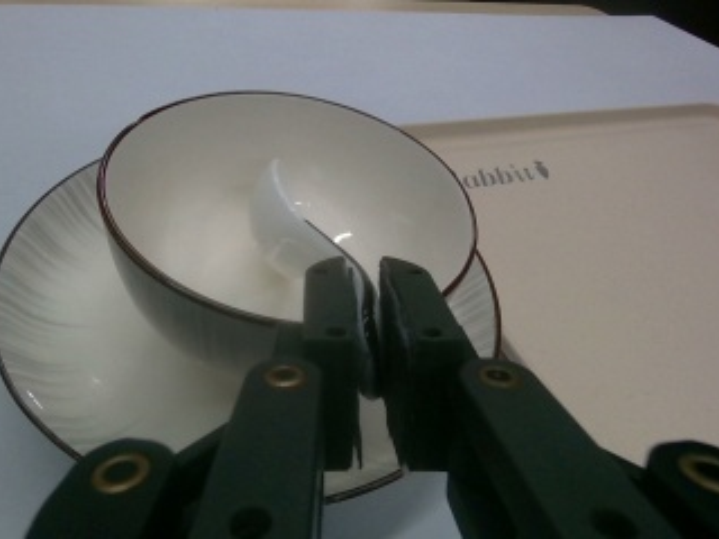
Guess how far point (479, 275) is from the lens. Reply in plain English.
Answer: Looks like 20.2 centimeters.
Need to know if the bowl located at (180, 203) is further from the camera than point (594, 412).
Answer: No
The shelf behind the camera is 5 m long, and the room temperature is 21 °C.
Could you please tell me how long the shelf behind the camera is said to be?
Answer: The shelf behind the camera is said to be 5 m long.
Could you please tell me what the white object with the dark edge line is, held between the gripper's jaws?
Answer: It appears to be a spoon.
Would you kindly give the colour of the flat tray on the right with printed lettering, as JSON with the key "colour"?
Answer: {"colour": "beige"}
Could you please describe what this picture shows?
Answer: A dark gripper holds a white spoon in a dark-rimmed white bowl, which sits on a matching dish beside a beige tray on a white surface.
